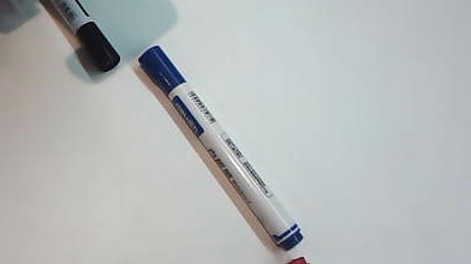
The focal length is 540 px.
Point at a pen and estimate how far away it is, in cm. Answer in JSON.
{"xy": [81, 23], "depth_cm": 35.0}
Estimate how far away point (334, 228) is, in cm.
31.9
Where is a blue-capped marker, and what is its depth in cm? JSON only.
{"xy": [222, 149], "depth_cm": 32.1}
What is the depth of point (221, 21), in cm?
37.0
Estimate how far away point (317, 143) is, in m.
0.339
